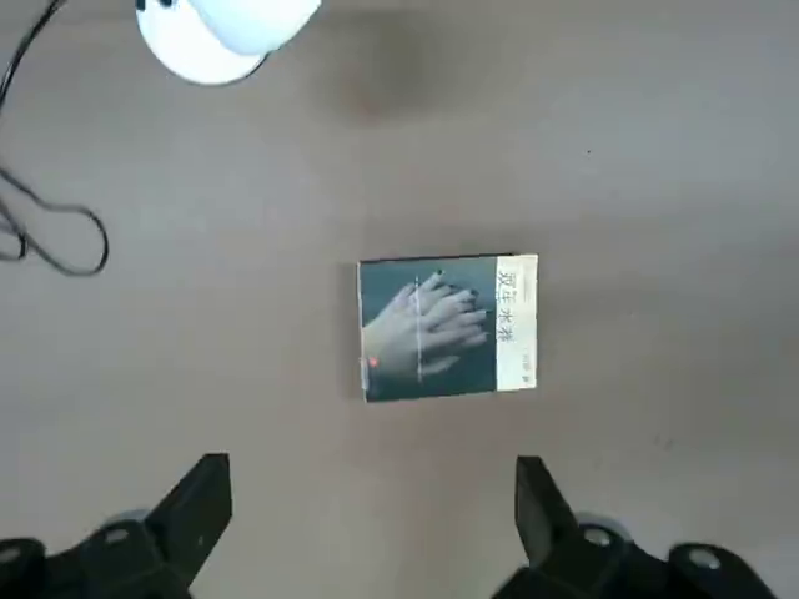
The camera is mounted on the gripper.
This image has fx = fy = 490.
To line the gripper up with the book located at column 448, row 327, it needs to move 5.6 cm to the right.
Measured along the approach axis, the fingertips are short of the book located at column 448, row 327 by 41.0 cm.
